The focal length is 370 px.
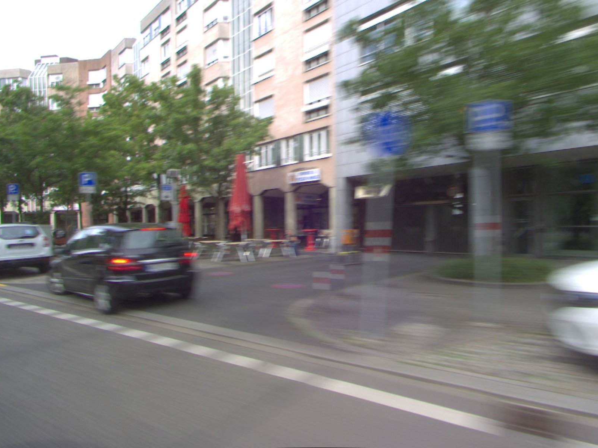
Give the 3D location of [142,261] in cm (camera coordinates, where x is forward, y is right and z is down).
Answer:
(682, -282, 66)

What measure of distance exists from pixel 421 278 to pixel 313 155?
40.5ft

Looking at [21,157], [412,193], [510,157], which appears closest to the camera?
[510,157]

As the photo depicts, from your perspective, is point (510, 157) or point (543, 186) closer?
point (510, 157)

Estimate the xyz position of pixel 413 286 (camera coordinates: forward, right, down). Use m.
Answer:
(8.82, 2.82, 1.48)

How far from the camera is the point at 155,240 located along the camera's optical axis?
886 centimetres

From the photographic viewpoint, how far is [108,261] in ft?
21.9

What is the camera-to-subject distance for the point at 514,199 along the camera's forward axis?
14.8 meters

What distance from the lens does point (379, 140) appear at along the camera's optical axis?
15.3 ft

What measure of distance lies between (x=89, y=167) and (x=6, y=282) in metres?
5.38

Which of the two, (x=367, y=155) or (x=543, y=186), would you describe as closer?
(x=543, y=186)

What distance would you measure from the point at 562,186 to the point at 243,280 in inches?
595

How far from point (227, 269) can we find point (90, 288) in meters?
4.97

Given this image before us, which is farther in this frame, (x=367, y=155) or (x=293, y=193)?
(x=293, y=193)

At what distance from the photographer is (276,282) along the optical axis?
995 cm

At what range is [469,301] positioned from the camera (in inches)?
274

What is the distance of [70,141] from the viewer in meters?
16.7

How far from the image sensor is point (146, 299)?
26.3 ft

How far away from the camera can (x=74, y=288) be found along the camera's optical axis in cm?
849

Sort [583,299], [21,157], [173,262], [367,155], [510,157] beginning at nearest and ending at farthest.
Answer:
[583,299], [173,262], [510,157], [367,155], [21,157]

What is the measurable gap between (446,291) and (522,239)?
11008 mm

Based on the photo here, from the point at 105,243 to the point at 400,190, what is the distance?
17.9 meters

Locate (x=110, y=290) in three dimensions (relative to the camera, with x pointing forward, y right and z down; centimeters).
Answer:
(654, -325, 111)
